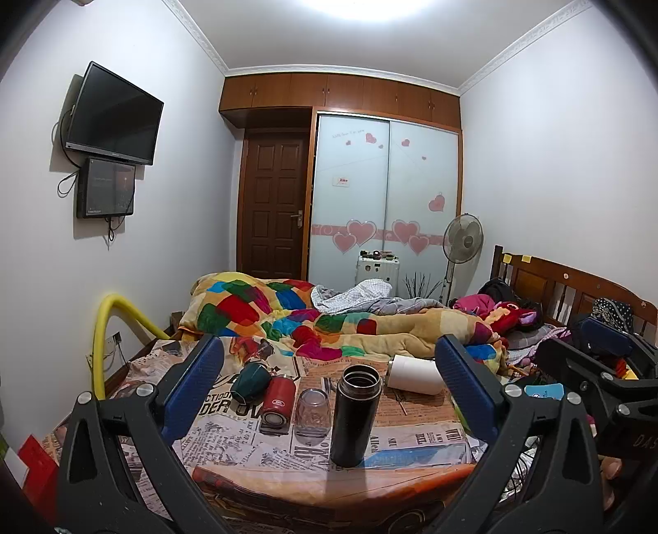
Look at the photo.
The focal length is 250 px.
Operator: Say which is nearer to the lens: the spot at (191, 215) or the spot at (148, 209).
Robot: spot at (148, 209)
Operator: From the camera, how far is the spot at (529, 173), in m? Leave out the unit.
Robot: 1.22
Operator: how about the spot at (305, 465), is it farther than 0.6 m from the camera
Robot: No
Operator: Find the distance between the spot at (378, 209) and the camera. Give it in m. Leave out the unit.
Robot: 2.33
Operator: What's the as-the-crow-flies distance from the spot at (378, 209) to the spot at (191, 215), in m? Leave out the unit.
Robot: 1.72
